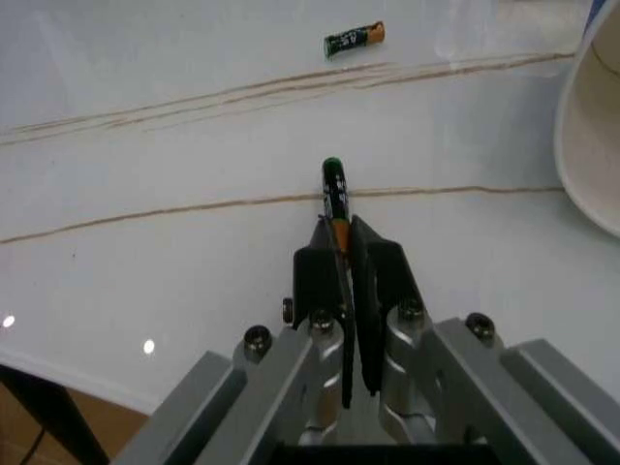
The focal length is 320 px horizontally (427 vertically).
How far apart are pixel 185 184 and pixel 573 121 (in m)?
0.180

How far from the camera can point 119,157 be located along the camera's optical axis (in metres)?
0.183

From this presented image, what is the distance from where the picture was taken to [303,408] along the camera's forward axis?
0.074 meters

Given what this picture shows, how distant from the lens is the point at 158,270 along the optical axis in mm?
139

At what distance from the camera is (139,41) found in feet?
0.859

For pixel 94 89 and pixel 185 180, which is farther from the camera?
pixel 94 89

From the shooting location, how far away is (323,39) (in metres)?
0.236

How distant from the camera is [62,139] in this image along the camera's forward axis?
0.198m

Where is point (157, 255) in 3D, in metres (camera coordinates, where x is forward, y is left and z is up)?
(0.143, 0.069, -0.007)

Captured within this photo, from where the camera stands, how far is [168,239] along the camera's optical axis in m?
0.147

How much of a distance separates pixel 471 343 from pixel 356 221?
6.4cm

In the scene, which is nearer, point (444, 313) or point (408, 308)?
point (408, 308)

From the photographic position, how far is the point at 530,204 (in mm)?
139

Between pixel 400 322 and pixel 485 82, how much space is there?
159 mm

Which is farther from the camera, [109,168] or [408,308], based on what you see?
[109,168]

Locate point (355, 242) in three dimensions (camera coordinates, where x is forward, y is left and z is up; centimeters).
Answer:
(12.2, -1.8, -0.2)

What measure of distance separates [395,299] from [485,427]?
37mm

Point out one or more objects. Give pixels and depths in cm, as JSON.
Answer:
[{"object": "small battery", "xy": [334, 194], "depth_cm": 14.3}]
